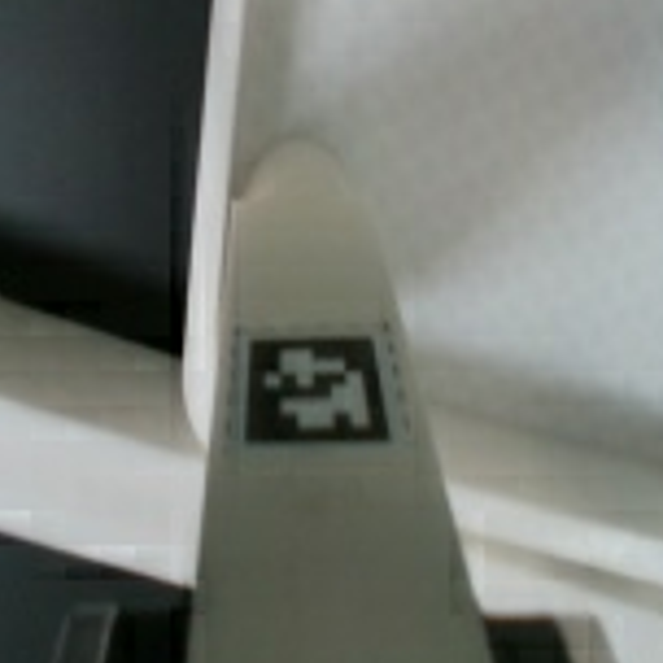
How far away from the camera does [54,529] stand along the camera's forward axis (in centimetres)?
16.8

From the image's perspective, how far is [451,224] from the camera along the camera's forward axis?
17.9 cm

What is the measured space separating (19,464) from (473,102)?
122 millimetres

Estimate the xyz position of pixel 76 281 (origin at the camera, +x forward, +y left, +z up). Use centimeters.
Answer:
(17.7, 6.7, 0.7)

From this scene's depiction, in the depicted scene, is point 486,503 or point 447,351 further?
point 447,351

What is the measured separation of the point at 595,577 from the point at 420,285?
5.8 centimetres

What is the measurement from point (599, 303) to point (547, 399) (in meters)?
0.019

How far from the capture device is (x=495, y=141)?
0.575ft

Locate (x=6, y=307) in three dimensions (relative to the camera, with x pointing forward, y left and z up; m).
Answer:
(0.175, 0.085, 0.003)

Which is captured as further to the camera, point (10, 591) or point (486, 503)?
point (10, 591)

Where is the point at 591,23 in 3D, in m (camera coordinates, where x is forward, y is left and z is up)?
(0.170, -0.062, 0.042)

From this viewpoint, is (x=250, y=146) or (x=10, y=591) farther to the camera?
(x=10, y=591)

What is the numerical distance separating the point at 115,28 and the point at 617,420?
14.4cm

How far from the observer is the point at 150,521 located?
16.8 cm

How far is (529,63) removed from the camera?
171 millimetres

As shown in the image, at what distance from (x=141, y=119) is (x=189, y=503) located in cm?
5.5

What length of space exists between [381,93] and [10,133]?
93 millimetres

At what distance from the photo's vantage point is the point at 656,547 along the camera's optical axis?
0.176m

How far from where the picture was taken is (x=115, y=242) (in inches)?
6.92

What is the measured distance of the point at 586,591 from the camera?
17.6 centimetres

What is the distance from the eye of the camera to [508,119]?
6.86 inches
